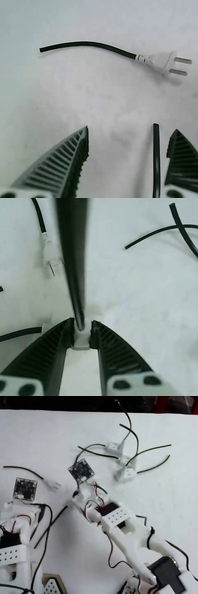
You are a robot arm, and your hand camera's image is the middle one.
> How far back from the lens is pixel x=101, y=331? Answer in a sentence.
Its depth is about 0.120 m.
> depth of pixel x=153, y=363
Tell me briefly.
About 0.174 m.
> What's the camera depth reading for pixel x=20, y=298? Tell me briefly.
Depth: 0.179 m.
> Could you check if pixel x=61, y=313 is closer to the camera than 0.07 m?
no
